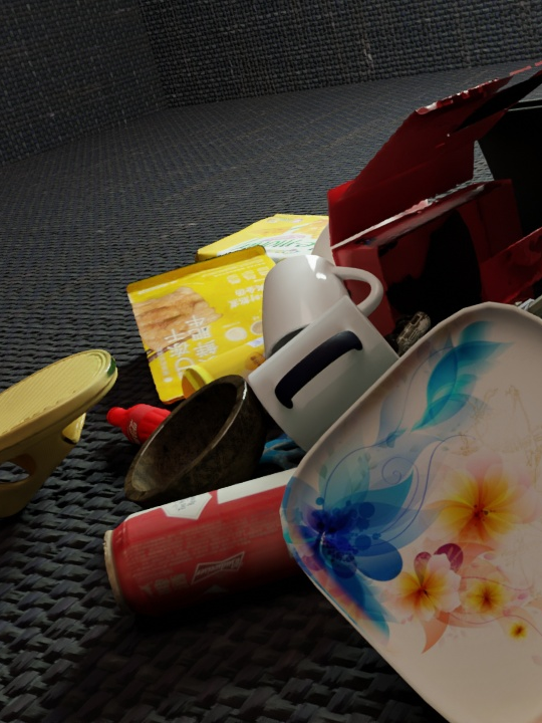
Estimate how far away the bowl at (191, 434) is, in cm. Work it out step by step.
Endpoints: (126, 497), (263, 408)
Physical size ≈ 12.3 cm
Size in the image = √((263 − 126)² + (497 − 408)²) = 163 px
Focal length ≈ 920 px
Distance from the camera = focal length × physical size ÷ size in the image = 920 × 12.3 ÷ 163 = 69.4 cm
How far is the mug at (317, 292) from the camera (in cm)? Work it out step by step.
Endpoints: (262, 332), (381, 283)
Physical size ≈ 10.8 cm
Size in the image = √((381 − 262)² + (332 − 283)²) = 129 px
Distance from the camera = focal length × physical size ÷ size in the image = 920 × 10.8 ÷ 129 = 77.0 cm
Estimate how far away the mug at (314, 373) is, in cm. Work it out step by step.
Endpoints: (271, 418), (373, 325)
Physical size ≈ 10.2 cm
Size in the image = √((373 − 271)² + (418 − 325)²) = 138 px
Distance from the camera = focal length × physical size ÷ size in the image = 920 × 10.2 ÷ 138 = 68.0 cm
